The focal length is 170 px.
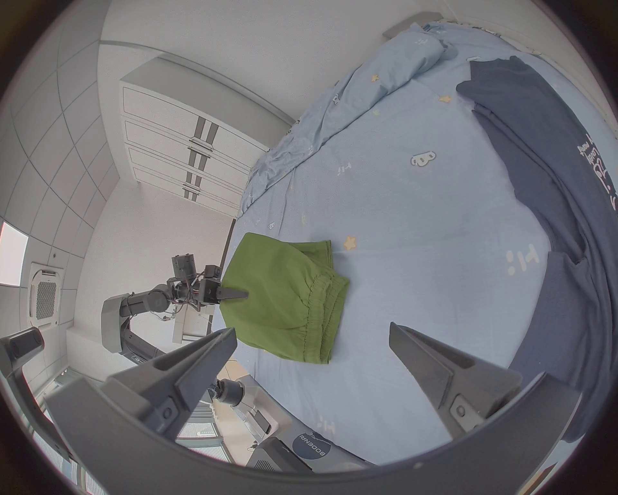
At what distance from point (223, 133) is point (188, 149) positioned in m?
0.481

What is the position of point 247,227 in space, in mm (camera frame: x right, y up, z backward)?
(-405, 141, -1065)

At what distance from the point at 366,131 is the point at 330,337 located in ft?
1.822

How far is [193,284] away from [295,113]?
1.770 m

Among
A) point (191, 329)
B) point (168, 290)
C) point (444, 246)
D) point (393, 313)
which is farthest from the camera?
point (191, 329)

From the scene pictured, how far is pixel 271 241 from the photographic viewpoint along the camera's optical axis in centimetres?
37.2

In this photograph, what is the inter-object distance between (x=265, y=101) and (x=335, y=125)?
4.300 feet

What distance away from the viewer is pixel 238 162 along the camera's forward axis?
1440 mm

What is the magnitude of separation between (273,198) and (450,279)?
815 mm

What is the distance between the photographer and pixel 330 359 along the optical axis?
0.296 m

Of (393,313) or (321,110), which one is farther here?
(321,110)

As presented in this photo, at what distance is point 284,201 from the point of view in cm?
71.6

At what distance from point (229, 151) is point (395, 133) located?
1471 mm

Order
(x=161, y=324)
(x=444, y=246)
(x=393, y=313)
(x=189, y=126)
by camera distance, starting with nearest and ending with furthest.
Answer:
(x=444, y=246)
(x=393, y=313)
(x=189, y=126)
(x=161, y=324)

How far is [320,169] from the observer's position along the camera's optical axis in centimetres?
55.9

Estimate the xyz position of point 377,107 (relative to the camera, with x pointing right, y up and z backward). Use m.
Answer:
(0.225, 0.460, -0.419)

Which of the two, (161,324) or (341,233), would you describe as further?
(161,324)

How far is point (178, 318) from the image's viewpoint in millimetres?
2465

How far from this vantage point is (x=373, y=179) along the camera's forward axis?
1.175ft

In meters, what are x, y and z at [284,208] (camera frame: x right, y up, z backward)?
(-0.098, 0.163, -0.680)

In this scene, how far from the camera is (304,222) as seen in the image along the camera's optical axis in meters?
0.530

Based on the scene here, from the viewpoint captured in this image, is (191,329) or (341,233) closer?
(341,233)

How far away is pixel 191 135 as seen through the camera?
1110 mm
